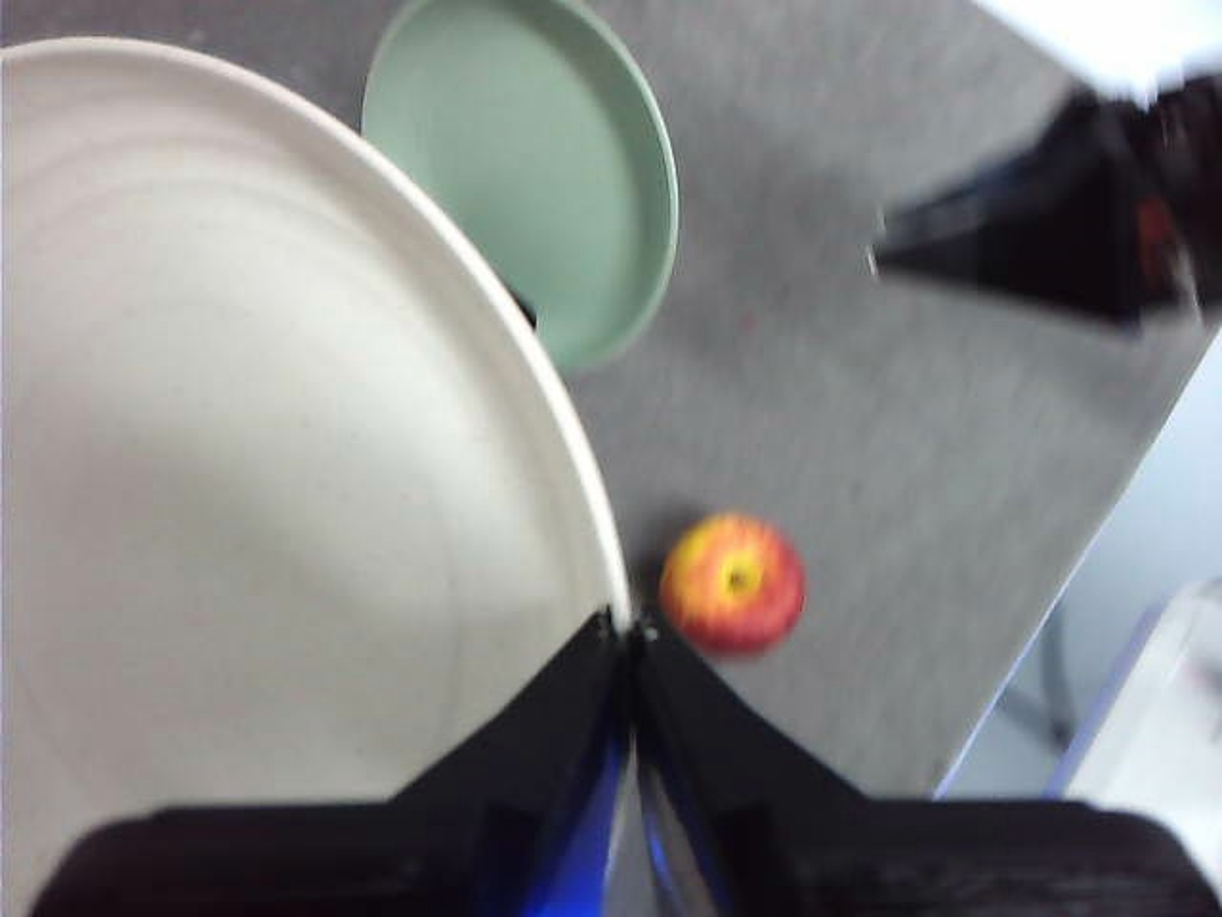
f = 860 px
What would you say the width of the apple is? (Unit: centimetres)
7.2

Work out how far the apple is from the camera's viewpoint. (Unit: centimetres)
43.2

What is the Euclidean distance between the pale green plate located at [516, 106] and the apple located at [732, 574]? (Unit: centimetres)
26.2

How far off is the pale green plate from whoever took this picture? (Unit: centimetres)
44.4

